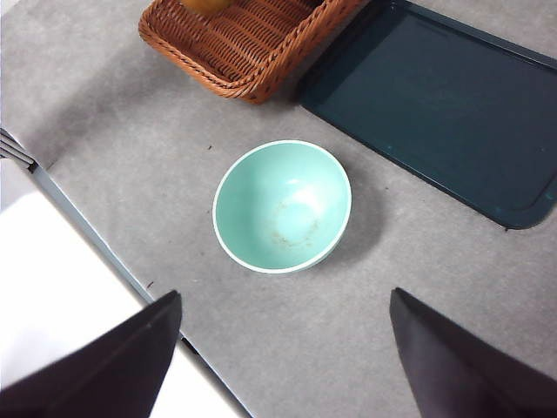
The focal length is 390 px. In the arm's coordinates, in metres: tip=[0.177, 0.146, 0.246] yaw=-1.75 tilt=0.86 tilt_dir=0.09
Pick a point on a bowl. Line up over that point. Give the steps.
Bowl: pixel (283, 206)
Where the gripper would land: (363, 361)
Gap right in the picture ~ -0.065 m
Gap up in the picture ~ 0.141 m
Picture right, in the arm's axes = (cos(yaw), sin(yaw)) = (cos(-1.75), sin(-1.75)) = (-0.178, -0.984)
Picture up, in the arm's axes = (-sin(yaw), cos(yaw)) = (0.984, -0.178)
Move = gap right * picture right + gap up * picture up = -0.065 * (-0.178, -0.984) + 0.141 * (0.984, -0.178) = (0.150, 0.039) m
New position = tip + move = (0.177, 0.146) + (0.150, 0.039) = (0.327, 0.185) m
Distance to move = sqrt(0.150**2 + 0.039**2) = 0.155 m
Already lined up (within 0.02 m)? 0.155 >= 0.02, so no
